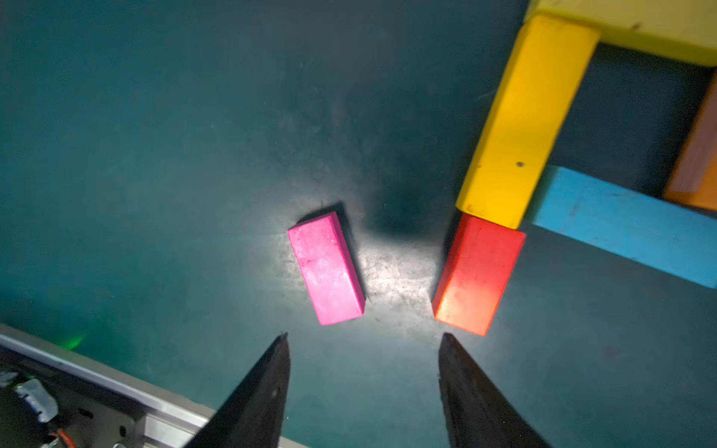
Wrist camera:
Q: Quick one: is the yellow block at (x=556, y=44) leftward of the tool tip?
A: no
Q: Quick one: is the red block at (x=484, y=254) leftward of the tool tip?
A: no
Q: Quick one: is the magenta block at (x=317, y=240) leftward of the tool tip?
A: yes
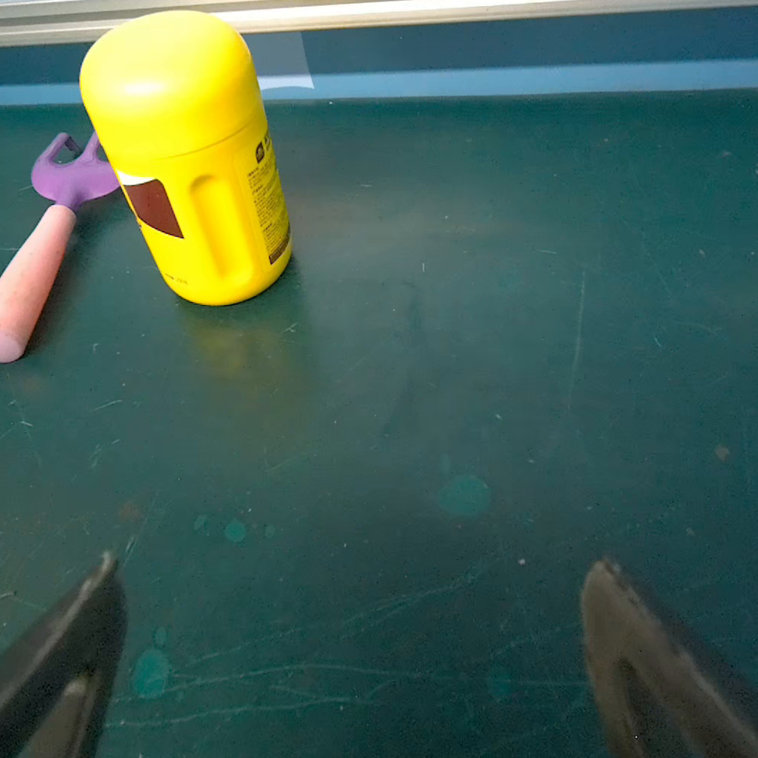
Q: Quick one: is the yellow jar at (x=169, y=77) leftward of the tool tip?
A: yes
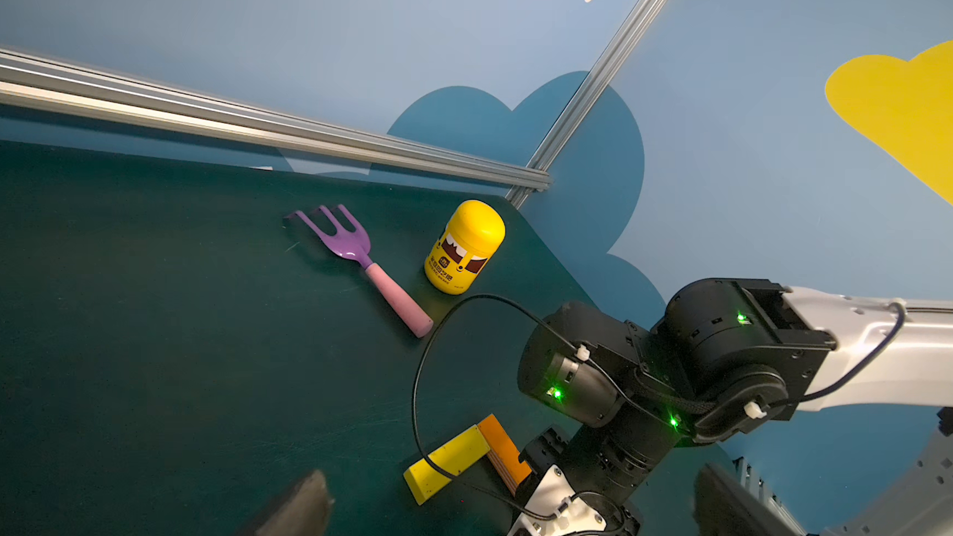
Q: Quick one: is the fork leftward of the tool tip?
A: yes
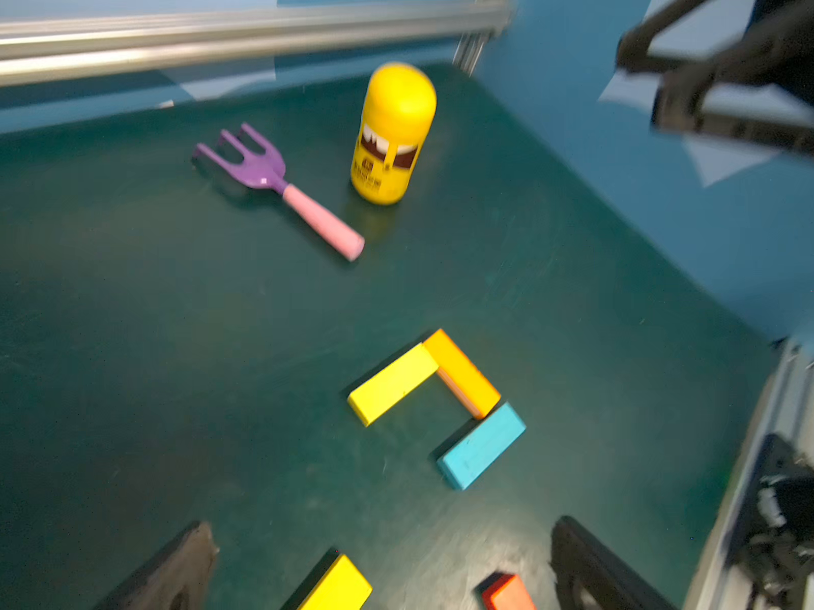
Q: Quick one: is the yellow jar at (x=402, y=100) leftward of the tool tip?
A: no
